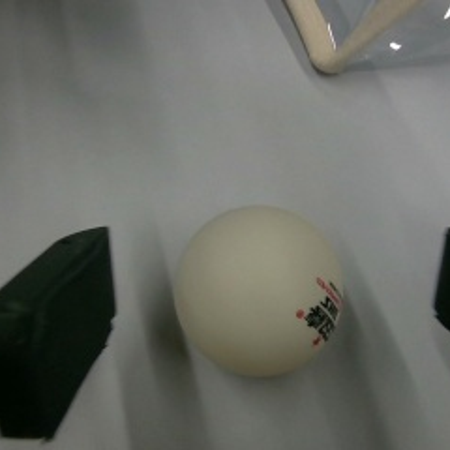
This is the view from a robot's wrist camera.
- the ball width across: 4 centimetres
